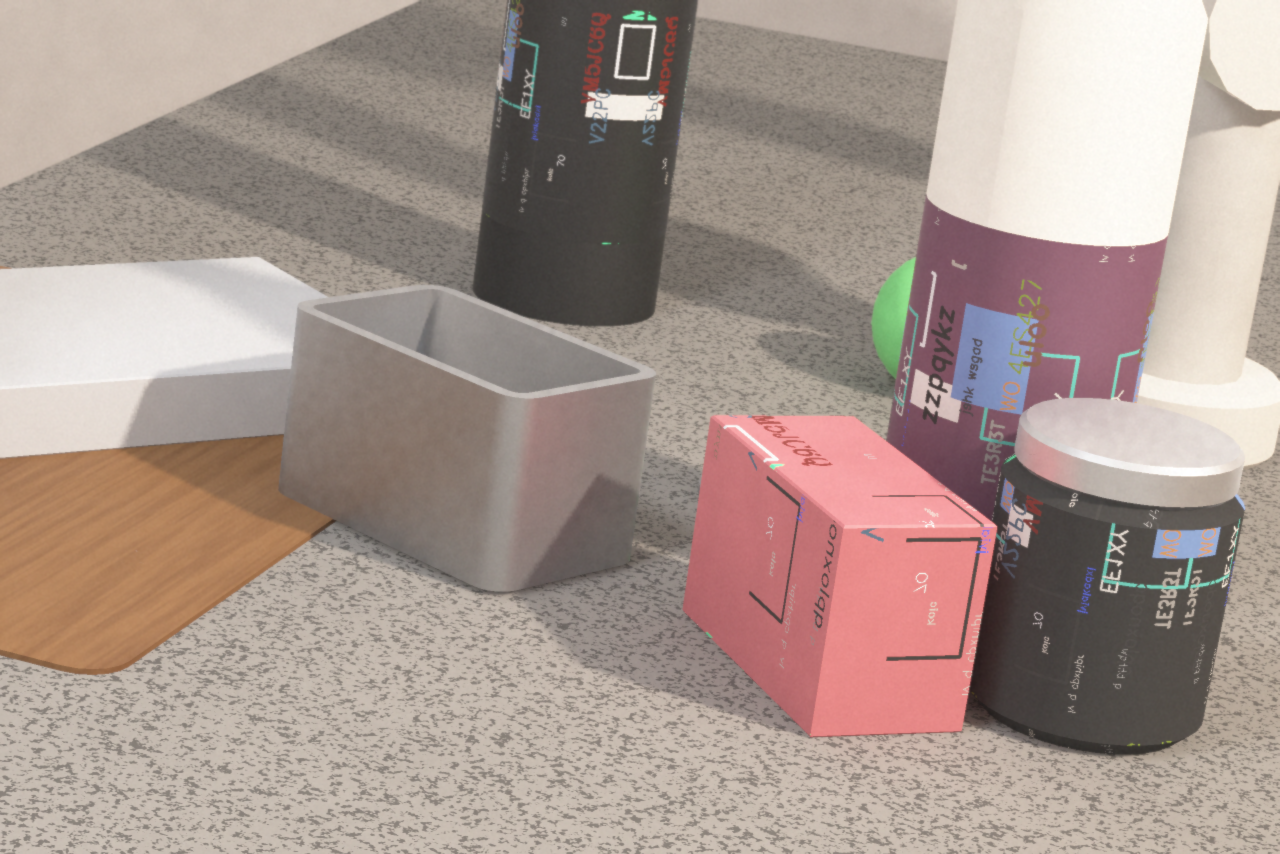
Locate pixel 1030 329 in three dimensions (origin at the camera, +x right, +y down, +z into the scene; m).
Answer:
(0.137, -0.034, 1.158)

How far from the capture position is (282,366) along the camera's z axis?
1.31 meters

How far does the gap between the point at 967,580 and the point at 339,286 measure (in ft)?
1.72

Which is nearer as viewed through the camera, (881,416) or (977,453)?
(977,453)

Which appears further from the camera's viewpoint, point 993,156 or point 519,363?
point 519,363

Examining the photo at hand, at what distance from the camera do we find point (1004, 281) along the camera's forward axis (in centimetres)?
115.5

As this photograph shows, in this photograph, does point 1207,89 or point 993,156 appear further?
point 1207,89

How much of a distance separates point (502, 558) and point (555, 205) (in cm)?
37.1

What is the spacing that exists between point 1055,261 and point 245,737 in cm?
33.1

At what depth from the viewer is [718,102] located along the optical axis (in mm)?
2061

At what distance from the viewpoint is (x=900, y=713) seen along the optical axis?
110.6 cm

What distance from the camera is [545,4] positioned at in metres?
1.50

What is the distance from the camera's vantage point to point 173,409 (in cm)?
128.3

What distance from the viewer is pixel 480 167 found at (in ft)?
5.94

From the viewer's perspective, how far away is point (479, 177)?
1.79 metres

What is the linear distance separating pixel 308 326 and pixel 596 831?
297mm

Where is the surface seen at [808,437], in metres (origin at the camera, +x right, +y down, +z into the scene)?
(0.059, 0.004, 1.160)
